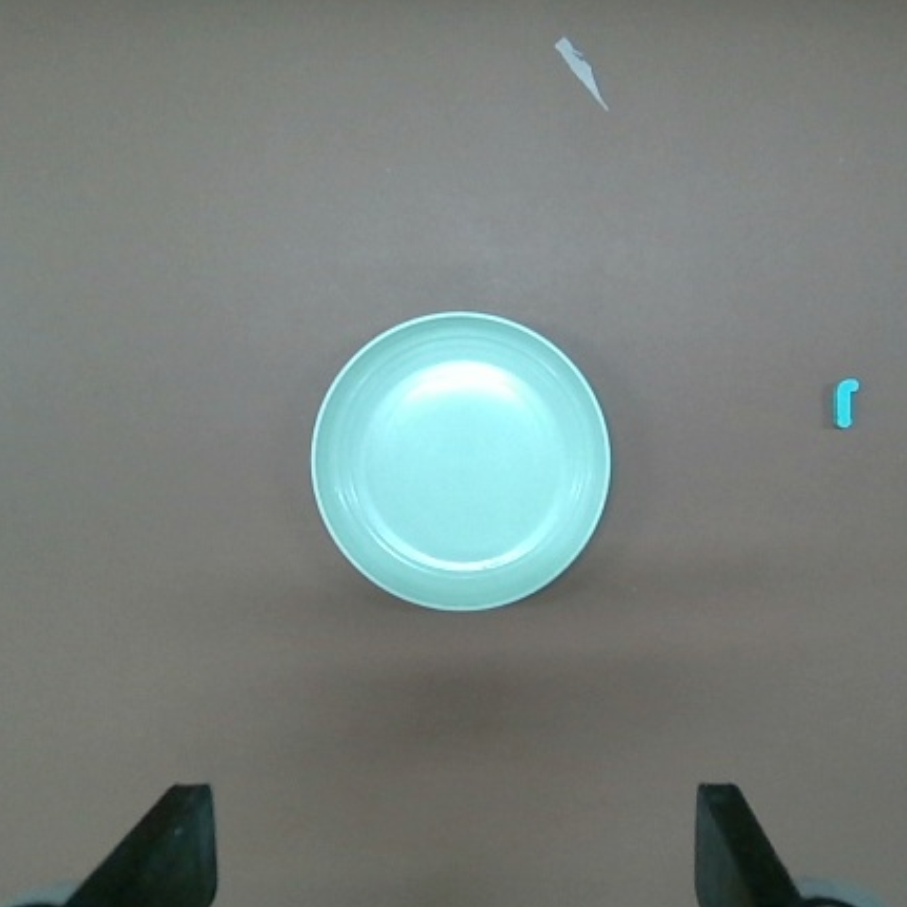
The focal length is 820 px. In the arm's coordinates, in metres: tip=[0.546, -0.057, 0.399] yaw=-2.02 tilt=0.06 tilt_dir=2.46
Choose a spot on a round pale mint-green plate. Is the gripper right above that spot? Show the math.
Round pale mint-green plate: pixel (457, 442)
Going straight down, the gripper lands at: (502, 500)
Gap right in the image: about -0.030 m
Gap up in the image: about 0.039 m
Image right, in the arm's axes = (cos(yaw), sin(yaw)) = (cos(-2.02), sin(-2.02)) = (-0.434, -0.901)
Image up, in the arm's axes = (-sin(yaw), cos(yaw)) = (0.901, -0.434)
Move = gap right * image right + gap up * image up = -0.030 * (-0.434, -0.901) + 0.039 * (0.901, -0.434) = (0.048, 0.010) m
Target = tip + move = (0.546, -0.057) + (0.048, 0.010) = (0.594, -0.047) m
Length of the move = sqrt(0.048^2 + 0.010^2) = 0.049 m
Lined up (within 0.02 m)? 0.049 >= 0.02, so no
